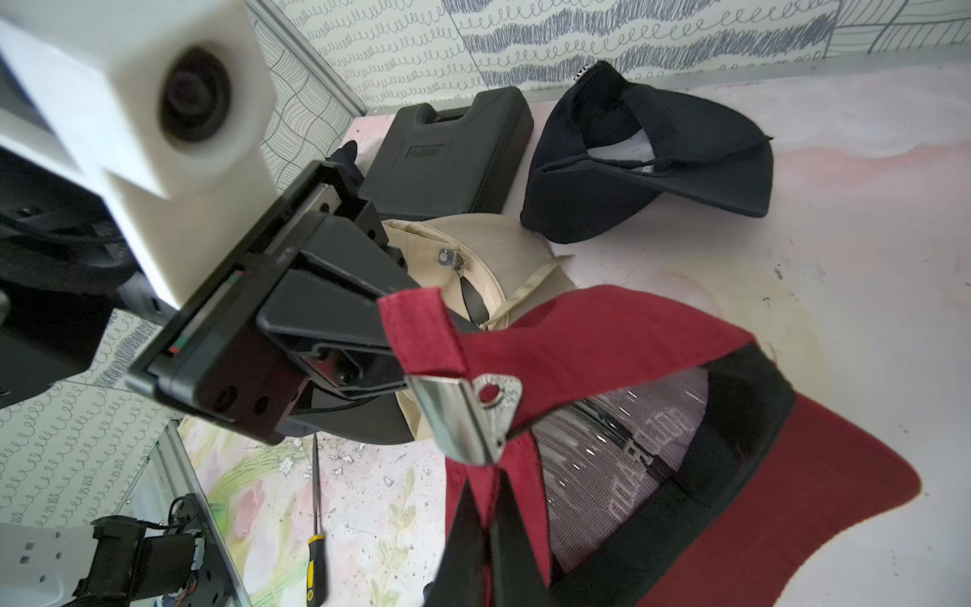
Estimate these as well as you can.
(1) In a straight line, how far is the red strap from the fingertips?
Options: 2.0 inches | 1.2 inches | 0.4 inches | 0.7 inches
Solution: 2.0 inches
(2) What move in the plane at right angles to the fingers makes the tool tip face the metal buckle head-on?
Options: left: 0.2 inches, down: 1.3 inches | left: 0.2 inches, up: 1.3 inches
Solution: left: 0.2 inches, up: 1.3 inches
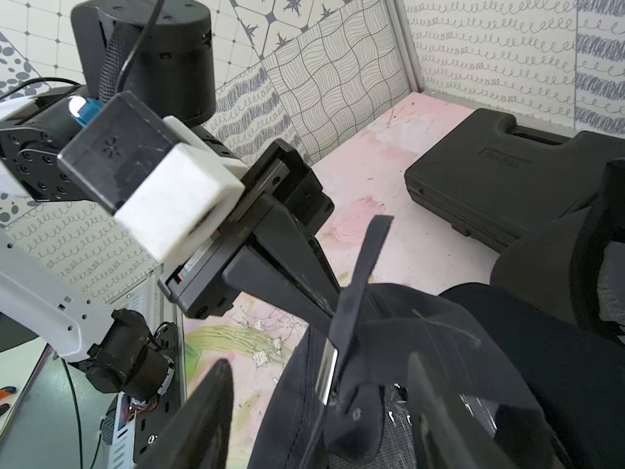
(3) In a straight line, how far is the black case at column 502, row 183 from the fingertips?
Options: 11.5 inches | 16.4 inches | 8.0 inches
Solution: 16.4 inches
